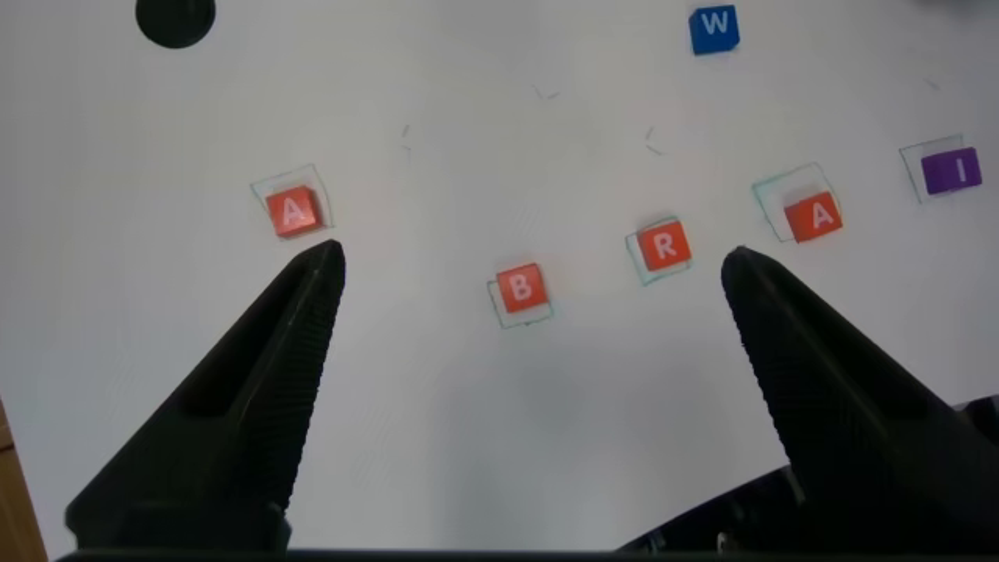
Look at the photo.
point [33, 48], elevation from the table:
0.0 centimeters
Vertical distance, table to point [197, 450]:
30.1 centimeters
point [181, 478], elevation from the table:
30.5 centimeters
